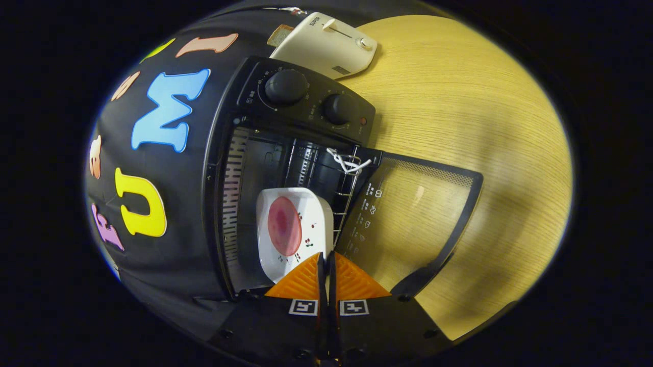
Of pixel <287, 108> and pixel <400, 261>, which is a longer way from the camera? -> pixel <400, 261>
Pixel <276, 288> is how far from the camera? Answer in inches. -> 3.1 inches
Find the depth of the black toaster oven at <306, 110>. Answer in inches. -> 5.6 inches
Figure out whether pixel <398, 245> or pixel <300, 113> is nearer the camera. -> pixel <300, 113>
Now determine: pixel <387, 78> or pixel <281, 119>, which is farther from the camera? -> pixel <387, 78>
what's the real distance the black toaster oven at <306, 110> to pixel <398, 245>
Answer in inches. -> 7.8 inches
